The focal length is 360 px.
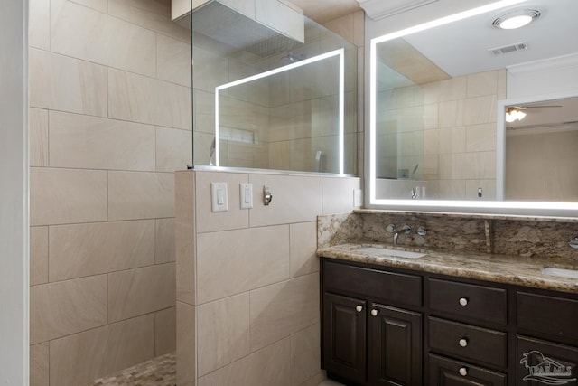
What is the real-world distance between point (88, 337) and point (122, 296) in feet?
0.93

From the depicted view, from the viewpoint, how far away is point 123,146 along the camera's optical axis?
7.54ft

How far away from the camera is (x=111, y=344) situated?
88.7 inches

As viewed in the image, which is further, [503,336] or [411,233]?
[411,233]

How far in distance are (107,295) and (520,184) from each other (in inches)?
101

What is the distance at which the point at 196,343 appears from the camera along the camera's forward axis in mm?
1562

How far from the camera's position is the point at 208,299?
1606 mm

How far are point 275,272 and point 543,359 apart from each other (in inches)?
49.5

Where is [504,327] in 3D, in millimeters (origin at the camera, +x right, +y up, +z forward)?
(964, -602, 1594)

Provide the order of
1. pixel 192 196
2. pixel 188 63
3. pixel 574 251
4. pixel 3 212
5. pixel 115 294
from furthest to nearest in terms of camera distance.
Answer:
pixel 188 63 > pixel 115 294 > pixel 574 251 > pixel 192 196 > pixel 3 212

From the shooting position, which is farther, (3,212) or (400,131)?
(400,131)

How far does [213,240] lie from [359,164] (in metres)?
1.40

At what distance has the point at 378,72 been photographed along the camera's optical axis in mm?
2576

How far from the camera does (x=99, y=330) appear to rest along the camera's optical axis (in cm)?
220

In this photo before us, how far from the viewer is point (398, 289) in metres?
1.89

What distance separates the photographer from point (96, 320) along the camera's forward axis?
85.9 inches

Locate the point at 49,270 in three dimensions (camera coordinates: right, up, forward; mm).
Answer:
(-1341, -435, 1993)

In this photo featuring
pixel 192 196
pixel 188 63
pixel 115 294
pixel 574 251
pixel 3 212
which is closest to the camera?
pixel 3 212

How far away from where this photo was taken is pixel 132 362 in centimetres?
236

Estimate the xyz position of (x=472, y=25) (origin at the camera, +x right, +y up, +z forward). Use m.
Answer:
(1.12, 1.02, 2.18)

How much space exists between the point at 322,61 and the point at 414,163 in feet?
3.08

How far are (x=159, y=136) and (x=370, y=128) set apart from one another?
150 cm

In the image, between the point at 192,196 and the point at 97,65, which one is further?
the point at 97,65
